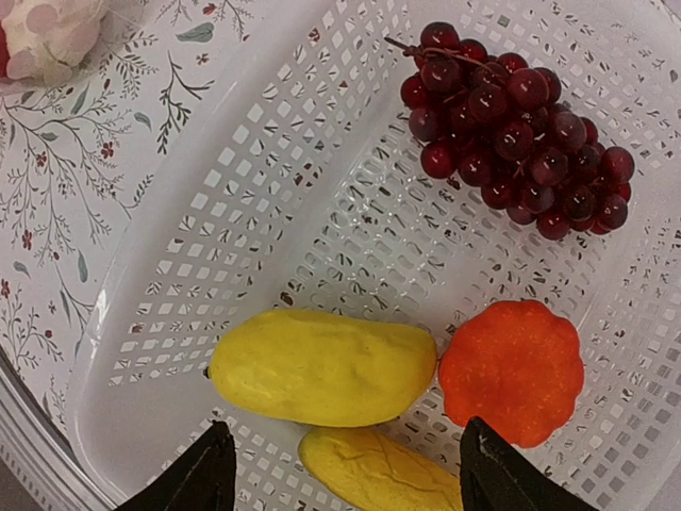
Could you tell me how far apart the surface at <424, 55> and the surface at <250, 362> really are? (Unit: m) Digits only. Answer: 0.176
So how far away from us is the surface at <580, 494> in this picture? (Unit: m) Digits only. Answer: 0.136
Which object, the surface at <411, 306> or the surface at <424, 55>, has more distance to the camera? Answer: surface at <411, 306>
